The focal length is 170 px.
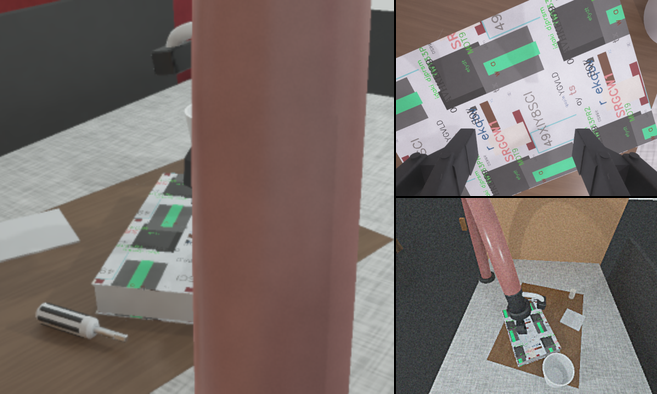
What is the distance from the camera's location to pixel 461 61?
5.66 inches

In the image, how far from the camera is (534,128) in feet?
0.51

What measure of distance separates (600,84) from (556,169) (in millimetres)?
91

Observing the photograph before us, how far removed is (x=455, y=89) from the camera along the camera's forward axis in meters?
0.15

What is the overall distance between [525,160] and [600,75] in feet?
0.35

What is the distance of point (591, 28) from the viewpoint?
5.61 inches

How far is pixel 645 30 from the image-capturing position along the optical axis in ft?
0.57

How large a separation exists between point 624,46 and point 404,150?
0.725 ft

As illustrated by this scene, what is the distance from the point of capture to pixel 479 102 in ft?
0.49

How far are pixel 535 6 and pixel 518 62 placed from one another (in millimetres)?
48

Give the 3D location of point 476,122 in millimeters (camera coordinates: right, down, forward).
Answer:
(-46, 23, 153)

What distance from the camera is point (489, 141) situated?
156 millimetres

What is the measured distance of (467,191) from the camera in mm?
164

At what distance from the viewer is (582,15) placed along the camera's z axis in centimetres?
14.1

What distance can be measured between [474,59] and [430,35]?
2.62 inches

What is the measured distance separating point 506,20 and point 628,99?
0.13m

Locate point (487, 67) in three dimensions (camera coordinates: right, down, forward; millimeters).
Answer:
(-34, -26, 145)

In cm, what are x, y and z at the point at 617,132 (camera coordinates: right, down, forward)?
(8.7, 3.3, 15.9)
